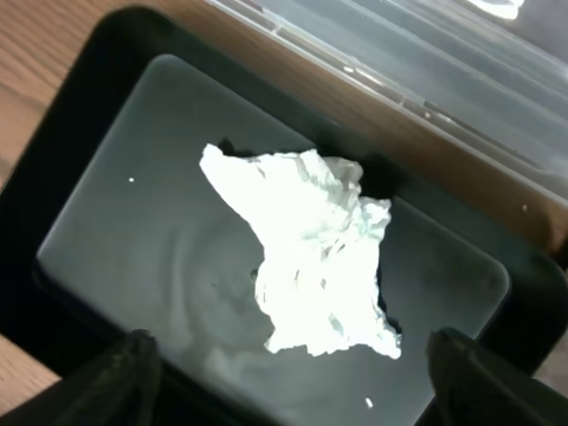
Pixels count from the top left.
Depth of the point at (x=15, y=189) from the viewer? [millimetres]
211
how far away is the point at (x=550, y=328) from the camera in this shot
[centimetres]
17.7
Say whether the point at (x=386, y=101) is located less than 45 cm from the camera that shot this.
yes
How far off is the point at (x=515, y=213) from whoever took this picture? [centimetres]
20.8
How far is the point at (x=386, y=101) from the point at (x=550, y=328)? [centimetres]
14.1
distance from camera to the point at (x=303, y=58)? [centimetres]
22.0
